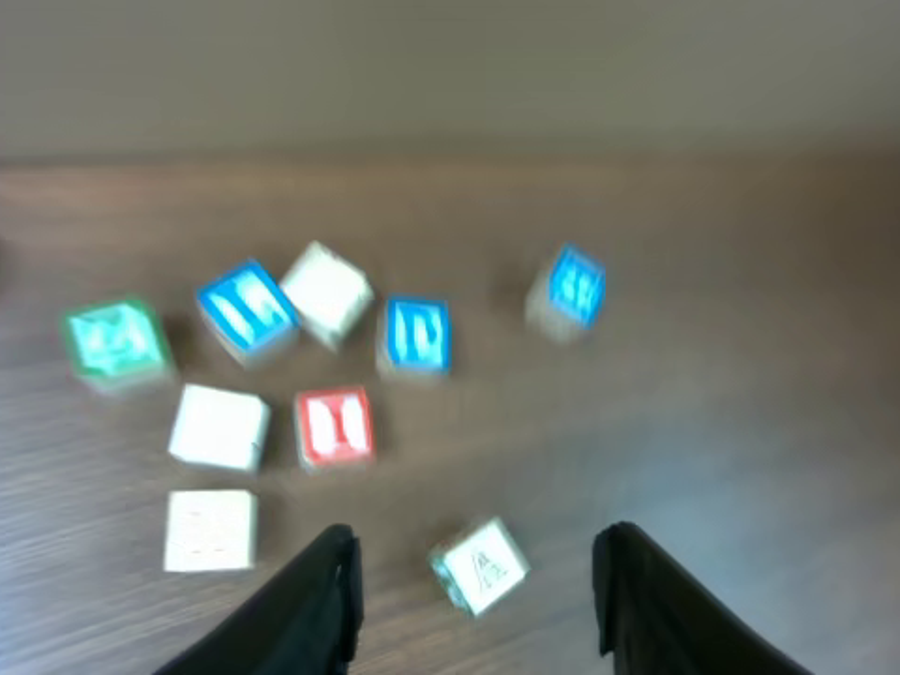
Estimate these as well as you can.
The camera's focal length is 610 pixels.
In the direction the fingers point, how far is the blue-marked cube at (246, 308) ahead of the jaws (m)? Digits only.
0.18
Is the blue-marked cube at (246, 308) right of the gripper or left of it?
left
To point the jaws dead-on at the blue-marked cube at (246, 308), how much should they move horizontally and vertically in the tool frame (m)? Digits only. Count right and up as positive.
-0.11, -0.04
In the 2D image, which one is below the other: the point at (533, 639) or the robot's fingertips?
the point at (533, 639)
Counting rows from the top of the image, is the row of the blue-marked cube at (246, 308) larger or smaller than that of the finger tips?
smaller
